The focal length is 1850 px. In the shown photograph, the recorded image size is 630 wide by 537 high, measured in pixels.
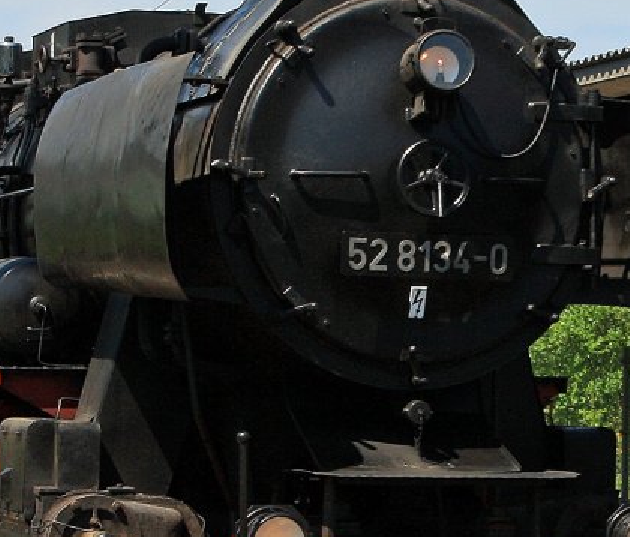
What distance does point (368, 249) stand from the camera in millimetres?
7451

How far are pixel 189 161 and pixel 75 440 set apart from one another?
1.31 metres

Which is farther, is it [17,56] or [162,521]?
[17,56]

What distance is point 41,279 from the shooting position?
862 cm

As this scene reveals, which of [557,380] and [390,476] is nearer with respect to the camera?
[390,476]

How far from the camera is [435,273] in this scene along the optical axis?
7597 millimetres

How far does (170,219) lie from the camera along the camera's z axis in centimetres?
733

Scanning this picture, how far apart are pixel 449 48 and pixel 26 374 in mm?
2537

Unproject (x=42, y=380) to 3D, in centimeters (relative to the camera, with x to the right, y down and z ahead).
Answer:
(-128, 53, 862)

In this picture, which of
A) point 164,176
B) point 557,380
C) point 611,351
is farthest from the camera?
point 611,351

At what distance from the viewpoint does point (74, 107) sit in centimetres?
813

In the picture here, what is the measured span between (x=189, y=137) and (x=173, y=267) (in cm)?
57

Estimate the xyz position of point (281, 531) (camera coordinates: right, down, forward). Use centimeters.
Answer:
(-13, 100, 704)

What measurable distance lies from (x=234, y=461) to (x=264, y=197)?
122 centimetres

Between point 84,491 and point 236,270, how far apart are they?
4.03ft

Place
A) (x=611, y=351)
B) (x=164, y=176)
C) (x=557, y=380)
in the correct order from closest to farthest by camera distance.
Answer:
(x=164, y=176), (x=557, y=380), (x=611, y=351)

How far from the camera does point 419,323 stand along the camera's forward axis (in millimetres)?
7600

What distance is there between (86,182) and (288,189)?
95cm

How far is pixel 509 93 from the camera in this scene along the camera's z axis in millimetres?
7843

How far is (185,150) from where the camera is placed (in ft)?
24.5

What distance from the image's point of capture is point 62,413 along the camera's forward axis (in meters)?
8.57

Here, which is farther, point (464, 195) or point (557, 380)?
point (557, 380)

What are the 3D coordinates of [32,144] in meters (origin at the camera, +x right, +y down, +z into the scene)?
(-1.46, -0.64, 9.52)
